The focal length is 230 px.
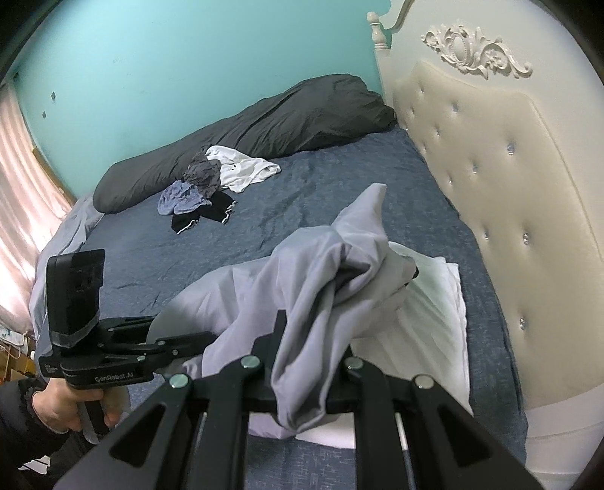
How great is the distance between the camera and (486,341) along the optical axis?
284 millimetres

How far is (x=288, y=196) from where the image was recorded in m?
0.727

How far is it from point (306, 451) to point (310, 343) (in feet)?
1.098

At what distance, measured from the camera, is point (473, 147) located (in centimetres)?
32.5

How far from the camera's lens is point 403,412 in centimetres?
6.3

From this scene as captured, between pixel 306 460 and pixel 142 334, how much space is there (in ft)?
0.994

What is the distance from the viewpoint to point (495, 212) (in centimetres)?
31.1

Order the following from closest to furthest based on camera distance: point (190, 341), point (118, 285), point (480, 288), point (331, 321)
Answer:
point (331, 321) → point (190, 341) → point (480, 288) → point (118, 285)

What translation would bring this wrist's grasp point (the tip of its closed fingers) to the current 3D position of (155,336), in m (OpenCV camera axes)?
(-0.142, 0.034, 0.057)

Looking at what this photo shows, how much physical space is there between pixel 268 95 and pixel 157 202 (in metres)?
0.774

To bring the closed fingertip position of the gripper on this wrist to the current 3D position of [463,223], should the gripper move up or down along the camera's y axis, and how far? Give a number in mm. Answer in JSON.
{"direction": "up", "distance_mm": 129}

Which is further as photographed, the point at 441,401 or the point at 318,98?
the point at 318,98

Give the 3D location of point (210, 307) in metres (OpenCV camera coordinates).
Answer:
(-0.080, 0.039, 0.193)

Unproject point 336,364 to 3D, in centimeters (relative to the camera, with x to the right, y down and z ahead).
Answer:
(1.3, 3.7, 7.9)

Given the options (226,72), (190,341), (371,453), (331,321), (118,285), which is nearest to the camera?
(371,453)

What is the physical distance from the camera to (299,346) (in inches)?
3.29

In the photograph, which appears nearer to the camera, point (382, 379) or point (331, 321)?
point (382, 379)

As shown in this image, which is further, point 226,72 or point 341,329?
point 226,72

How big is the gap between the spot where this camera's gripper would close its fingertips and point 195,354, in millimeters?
110

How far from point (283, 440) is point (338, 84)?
1.078m

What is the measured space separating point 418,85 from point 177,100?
1170mm

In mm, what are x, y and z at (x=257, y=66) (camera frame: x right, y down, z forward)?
(-206, -930, 798)

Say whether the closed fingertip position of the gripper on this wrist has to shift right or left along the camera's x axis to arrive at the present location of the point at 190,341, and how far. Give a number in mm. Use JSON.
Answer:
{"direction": "left", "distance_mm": 95}

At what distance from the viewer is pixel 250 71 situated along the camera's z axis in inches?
32.15

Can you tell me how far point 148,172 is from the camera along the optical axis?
0.997m

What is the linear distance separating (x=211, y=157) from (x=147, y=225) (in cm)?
43.7

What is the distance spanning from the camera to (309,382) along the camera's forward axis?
7.1 centimetres
